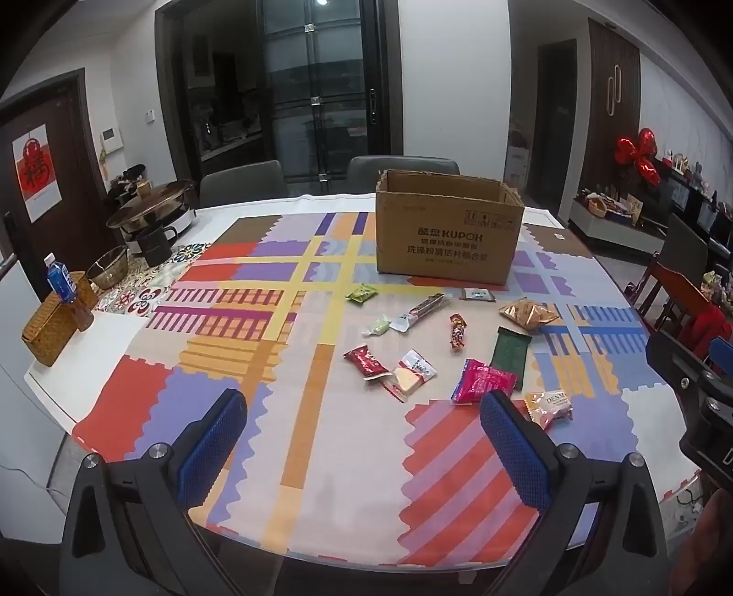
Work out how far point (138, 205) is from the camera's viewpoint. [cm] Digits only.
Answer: 60.4
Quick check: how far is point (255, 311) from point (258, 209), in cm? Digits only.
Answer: 52.3
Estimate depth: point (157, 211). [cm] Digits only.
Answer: 64.2
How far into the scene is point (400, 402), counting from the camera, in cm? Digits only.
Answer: 31.4
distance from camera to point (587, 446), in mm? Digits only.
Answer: 232
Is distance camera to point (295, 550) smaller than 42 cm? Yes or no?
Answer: yes
